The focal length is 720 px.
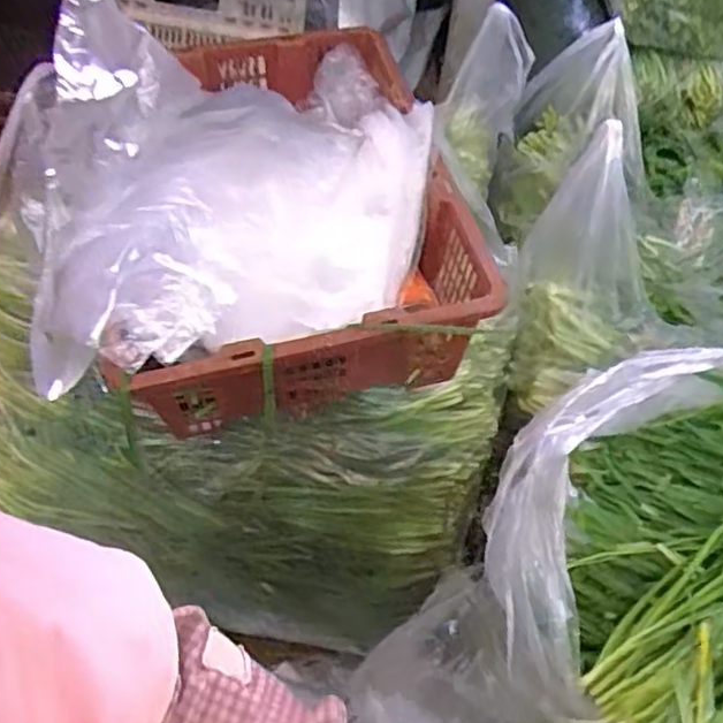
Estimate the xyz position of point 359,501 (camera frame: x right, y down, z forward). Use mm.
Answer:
(-2, 150, 772)

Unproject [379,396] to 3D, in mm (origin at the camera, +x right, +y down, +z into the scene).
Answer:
(18, 36, 741)

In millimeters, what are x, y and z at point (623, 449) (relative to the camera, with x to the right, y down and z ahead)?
(235, 80, 659)

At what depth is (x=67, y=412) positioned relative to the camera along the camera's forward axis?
0.79 m

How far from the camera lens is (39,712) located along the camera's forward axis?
0.788 feet

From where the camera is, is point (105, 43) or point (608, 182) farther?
point (608, 182)

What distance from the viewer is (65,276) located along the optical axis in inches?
22.77

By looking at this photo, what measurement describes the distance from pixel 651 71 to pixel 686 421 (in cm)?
64.6

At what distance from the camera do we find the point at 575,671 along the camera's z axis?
0.48m

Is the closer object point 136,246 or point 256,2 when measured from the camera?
point 136,246

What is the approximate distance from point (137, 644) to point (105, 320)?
0.31 meters

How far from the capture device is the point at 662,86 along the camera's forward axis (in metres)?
1.08

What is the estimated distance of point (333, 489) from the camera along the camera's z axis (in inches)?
30.33

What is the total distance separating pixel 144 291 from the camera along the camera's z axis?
0.57 meters

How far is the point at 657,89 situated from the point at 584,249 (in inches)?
19.24

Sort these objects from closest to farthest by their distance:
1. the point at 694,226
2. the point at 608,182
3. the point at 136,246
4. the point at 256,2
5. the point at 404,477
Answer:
the point at 136,246 < the point at 608,182 < the point at 404,477 < the point at 694,226 < the point at 256,2

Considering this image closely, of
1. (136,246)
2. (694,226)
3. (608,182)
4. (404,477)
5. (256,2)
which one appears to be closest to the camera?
(136,246)

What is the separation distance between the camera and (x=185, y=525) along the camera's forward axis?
0.80 m

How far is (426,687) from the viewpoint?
1.921 feet

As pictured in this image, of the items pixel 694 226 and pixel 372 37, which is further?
pixel 694 226

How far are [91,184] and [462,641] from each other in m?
0.49

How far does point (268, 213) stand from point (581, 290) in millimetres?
334

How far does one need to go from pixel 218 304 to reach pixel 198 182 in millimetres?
113
